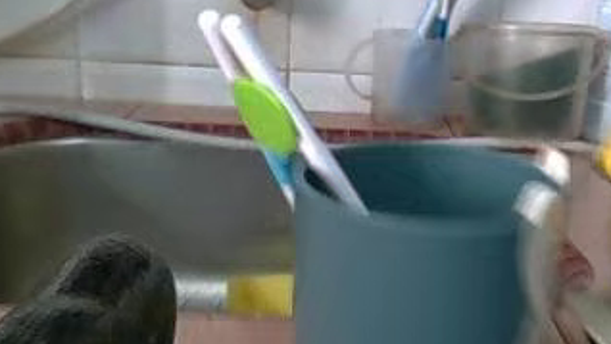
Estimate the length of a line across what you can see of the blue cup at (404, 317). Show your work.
True size ≈ 7.6 cm
Opposite edges: (294, 317), (546, 317)
Apparent size = 546 − 294 = 252 px
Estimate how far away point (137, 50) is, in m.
0.690
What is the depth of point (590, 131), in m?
0.659
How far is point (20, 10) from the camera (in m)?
0.673
